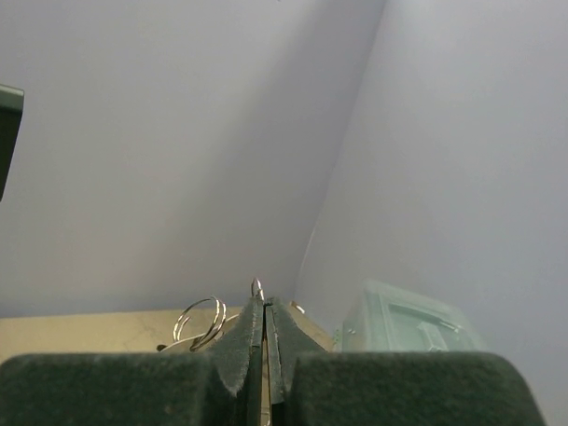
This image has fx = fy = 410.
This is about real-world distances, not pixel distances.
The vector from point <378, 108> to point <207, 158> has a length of 0.430 m.
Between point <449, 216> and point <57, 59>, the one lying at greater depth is point <449, 216>.
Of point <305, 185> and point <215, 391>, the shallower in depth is point <215, 391>.
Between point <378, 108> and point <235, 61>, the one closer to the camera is point <235, 61>.
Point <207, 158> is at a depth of 0.859 m.
